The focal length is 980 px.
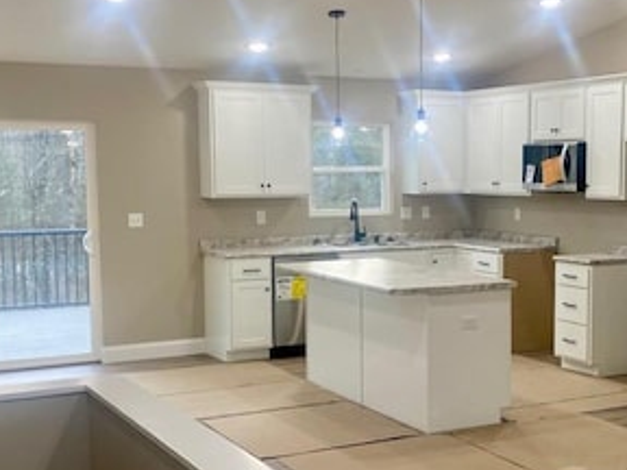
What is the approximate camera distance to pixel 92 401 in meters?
4.14

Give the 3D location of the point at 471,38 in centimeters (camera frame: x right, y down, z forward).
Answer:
(134, -166, 826)

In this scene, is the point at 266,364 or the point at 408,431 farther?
the point at 266,364

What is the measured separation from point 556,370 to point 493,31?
284 centimetres

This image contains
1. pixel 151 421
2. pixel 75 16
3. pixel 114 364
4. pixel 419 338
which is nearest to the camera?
pixel 151 421

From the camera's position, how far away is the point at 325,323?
6.91m

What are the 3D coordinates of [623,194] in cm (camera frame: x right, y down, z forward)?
(246, -32, 758)

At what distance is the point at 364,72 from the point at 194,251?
7.51 ft

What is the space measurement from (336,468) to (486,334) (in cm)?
133

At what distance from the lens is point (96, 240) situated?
8.37 metres

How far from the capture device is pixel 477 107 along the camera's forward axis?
30.4 ft

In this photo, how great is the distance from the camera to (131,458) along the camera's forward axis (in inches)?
143

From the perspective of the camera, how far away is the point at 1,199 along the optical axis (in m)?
8.22

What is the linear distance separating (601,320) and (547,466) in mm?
2511

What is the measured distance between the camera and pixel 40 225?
836cm

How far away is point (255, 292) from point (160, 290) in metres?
0.89

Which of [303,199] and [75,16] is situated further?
[303,199]

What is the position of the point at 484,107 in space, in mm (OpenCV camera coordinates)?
(1613, -1202, 9179)

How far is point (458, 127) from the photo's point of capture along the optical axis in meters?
9.43

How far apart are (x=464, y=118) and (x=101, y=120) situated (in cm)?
336

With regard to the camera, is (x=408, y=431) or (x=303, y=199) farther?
(x=303, y=199)

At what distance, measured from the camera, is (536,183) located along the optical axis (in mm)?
8393

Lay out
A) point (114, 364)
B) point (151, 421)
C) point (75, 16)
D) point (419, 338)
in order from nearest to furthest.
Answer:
point (151, 421) < point (419, 338) < point (75, 16) < point (114, 364)
